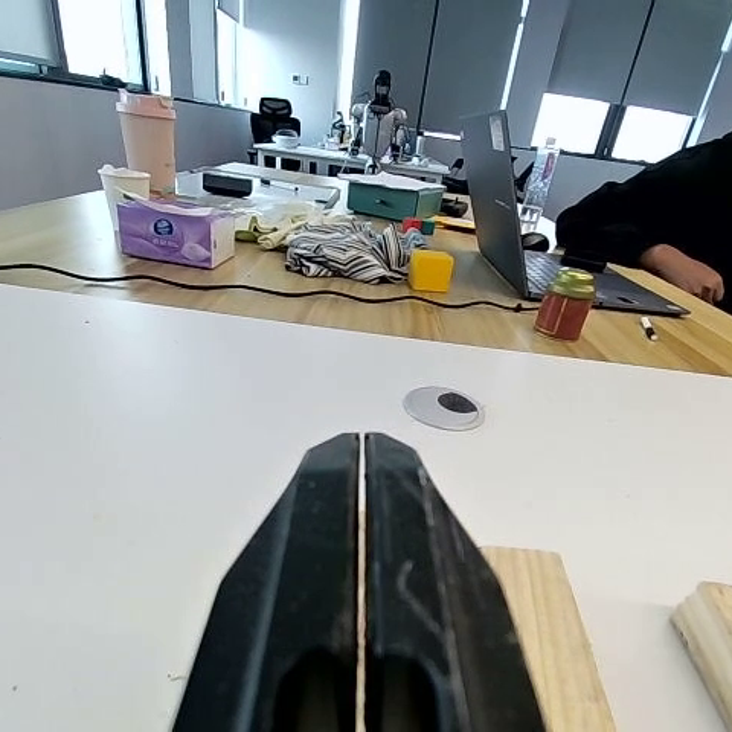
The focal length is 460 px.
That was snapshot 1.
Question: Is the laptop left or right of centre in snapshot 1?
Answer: Right.

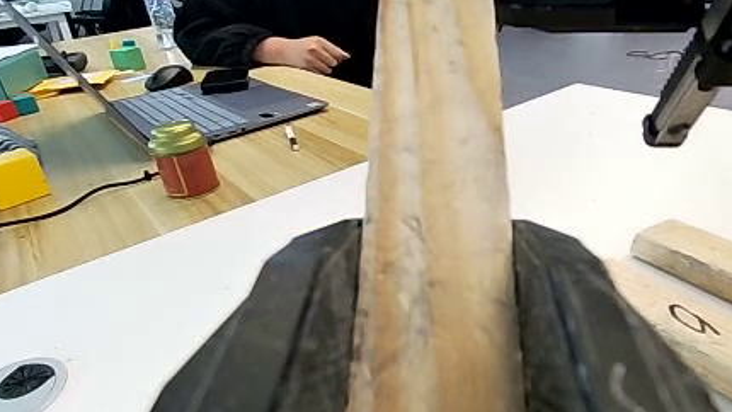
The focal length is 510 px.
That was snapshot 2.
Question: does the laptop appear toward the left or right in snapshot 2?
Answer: Left.

